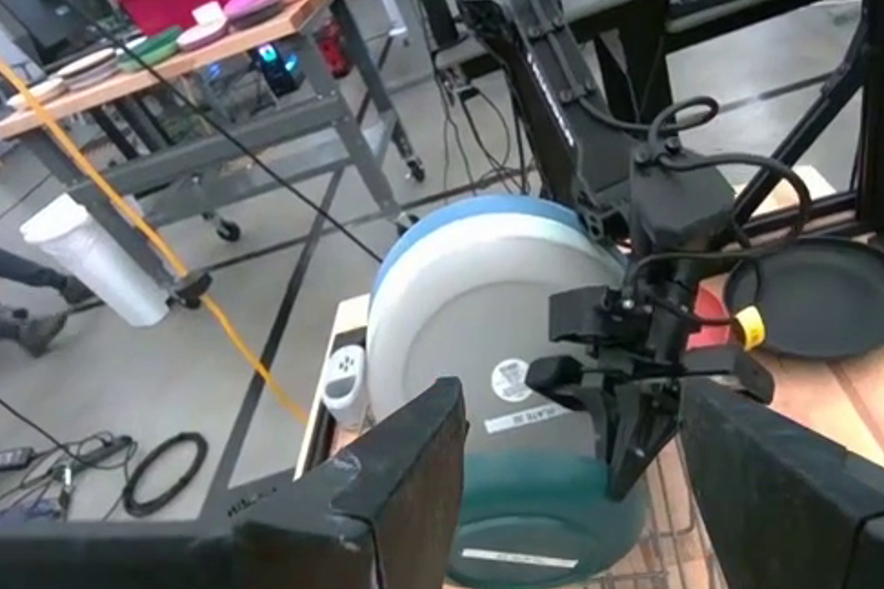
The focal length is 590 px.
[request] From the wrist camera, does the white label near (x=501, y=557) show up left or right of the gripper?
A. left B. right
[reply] A
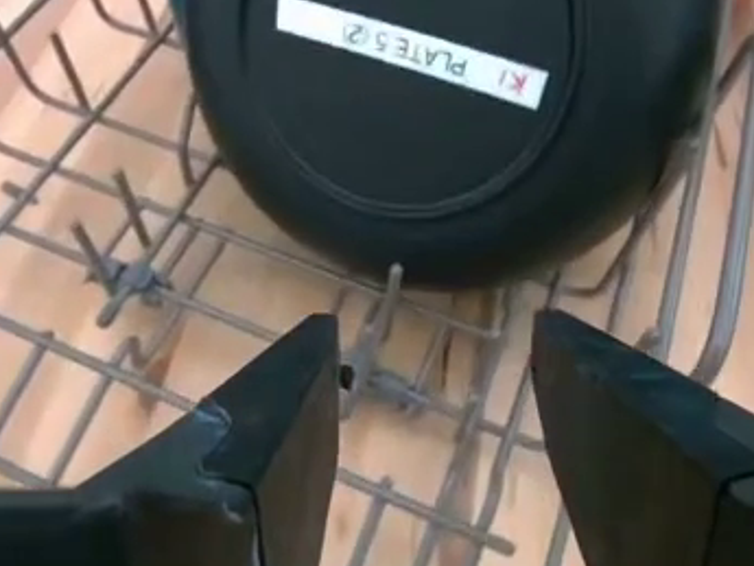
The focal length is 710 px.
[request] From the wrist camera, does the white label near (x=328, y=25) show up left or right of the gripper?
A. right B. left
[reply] B
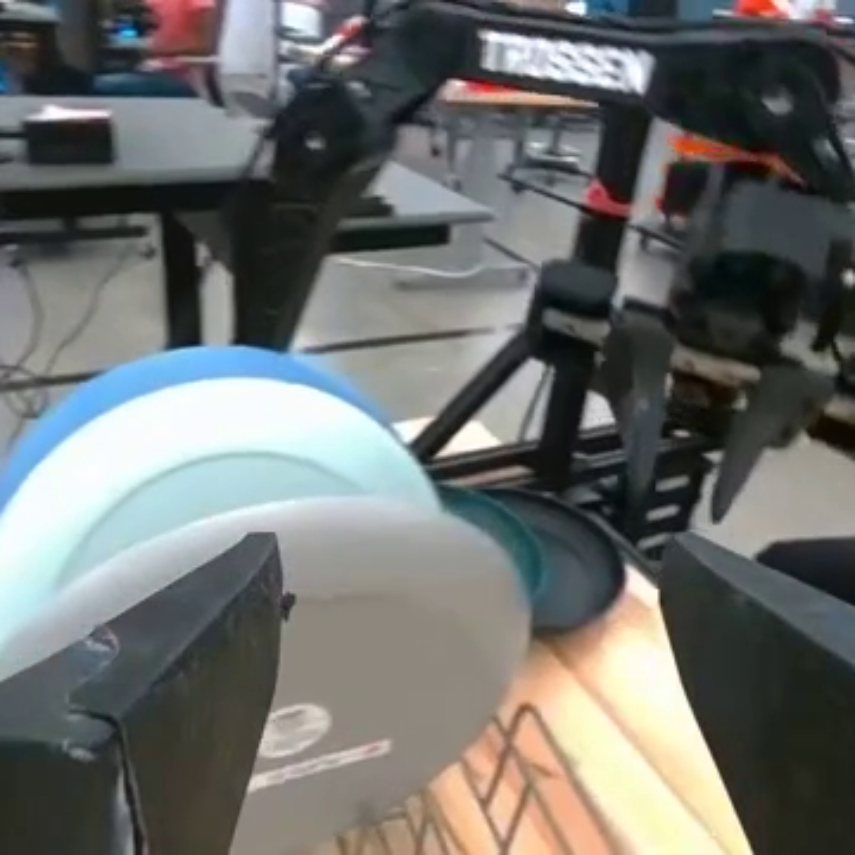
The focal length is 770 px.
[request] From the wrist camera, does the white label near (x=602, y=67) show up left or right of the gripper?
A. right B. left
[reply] A
